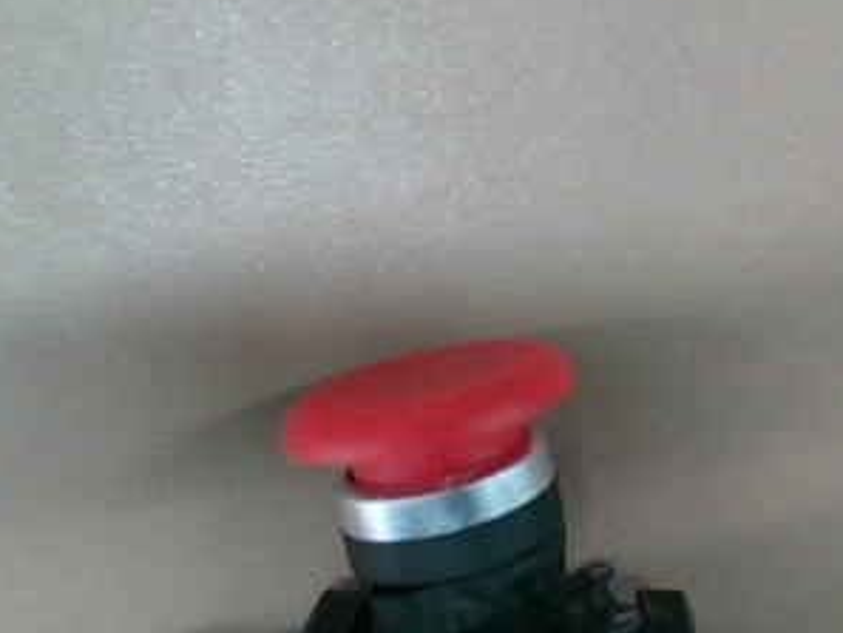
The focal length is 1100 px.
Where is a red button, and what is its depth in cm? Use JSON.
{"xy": [430, 418], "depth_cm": 13.7}
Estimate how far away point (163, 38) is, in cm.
15.4
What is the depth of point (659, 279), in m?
0.169
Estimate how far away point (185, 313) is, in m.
0.156
